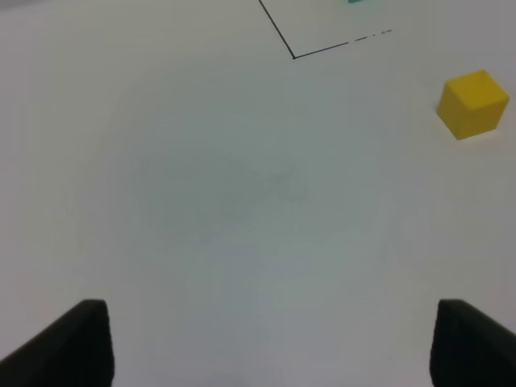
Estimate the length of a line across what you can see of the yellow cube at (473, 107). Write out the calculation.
Actual span ≈ 5.3 cm
Opposite edges: (464, 75), (481, 133)
Apparent span = √((481 - 464)² + (133 - 75)²) = 60 px
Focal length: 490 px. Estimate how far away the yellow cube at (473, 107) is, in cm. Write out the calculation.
Distance = focal length × actual span / apparent span = 490 × 5.3 / 60 = 43.3 cm
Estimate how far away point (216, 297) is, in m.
0.352
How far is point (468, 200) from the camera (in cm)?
39.6
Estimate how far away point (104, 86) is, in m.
0.488
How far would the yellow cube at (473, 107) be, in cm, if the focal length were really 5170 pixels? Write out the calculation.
Distance = focal length × actual span / apparent span = 5170 × 5.3 / 60 = 456.7 cm
